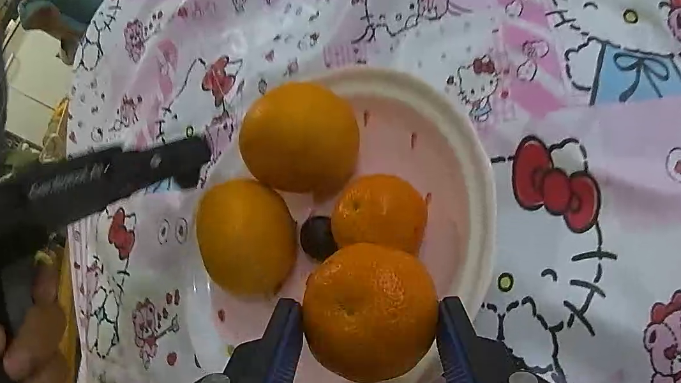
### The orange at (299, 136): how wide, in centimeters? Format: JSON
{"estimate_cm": 6.4}

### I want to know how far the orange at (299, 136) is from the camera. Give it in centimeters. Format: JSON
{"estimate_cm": 18.8}

